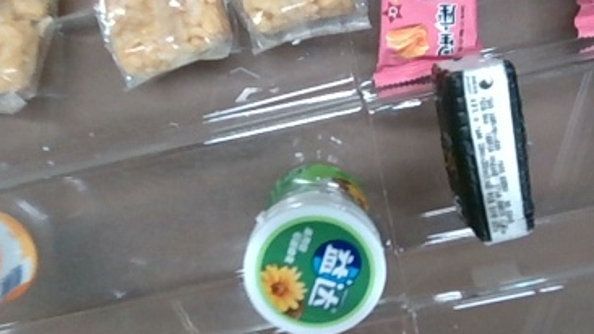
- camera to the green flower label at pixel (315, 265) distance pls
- 23.8 centimetres
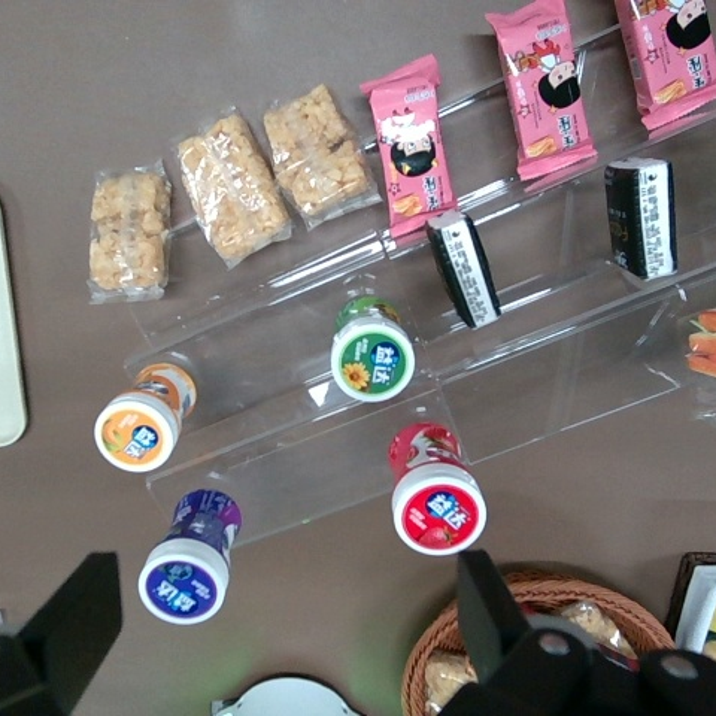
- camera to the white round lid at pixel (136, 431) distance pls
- 39.2 centimetres
